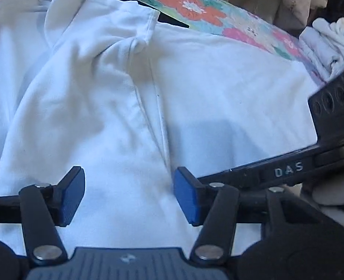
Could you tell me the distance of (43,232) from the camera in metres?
0.067

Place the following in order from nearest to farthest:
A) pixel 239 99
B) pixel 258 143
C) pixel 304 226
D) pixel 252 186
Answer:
1. pixel 304 226
2. pixel 252 186
3. pixel 258 143
4. pixel 239 99

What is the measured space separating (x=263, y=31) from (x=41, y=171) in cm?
73.0

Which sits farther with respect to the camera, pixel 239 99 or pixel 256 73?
pixel 256 73

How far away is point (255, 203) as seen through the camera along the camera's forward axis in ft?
0.313

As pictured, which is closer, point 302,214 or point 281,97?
point 302,214

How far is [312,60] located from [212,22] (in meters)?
0.378

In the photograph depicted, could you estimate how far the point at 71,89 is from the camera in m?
0.244

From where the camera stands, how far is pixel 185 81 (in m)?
0.363

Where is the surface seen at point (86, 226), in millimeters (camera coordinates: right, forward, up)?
(-57, 177, -61)

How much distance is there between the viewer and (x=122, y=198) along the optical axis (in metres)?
0.204

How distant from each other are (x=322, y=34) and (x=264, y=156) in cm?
64.7

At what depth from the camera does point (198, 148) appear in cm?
27.9

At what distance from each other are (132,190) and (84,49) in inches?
6.92

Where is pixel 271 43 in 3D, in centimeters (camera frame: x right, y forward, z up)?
(27.2, 66.7, 24.4)

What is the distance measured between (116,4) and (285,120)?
31.7cm

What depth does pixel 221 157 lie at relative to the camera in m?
0.286

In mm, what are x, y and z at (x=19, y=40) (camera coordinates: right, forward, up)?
(-175, 269, 114)

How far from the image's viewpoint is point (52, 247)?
0.061 meters

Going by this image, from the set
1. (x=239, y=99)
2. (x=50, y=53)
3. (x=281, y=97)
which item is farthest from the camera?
(x=281, y=97)

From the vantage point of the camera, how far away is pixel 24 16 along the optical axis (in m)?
0.295

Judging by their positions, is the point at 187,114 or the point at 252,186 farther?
the point at 187,114

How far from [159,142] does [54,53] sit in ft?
0.523
